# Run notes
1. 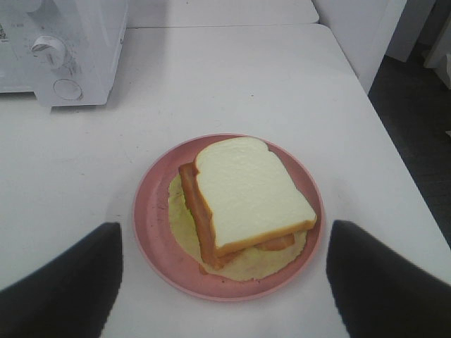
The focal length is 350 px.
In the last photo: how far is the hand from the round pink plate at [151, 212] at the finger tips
Around 29.9 centimetres to the round pink plate at [151, 212].

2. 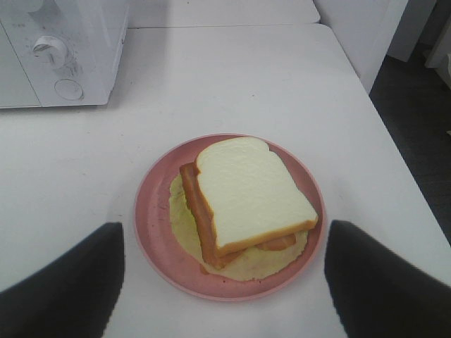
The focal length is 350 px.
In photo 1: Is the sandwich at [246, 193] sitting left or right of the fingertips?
It's right for the sandwich at [246, 193].

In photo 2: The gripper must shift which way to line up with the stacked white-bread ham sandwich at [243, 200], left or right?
It's right for the stacked white-bread ham sandwich at [243, 200].

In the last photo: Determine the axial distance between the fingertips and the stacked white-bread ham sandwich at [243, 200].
The stacked white-bread ham sandwich at [243, 200] is 22.4 centimetres ahead.

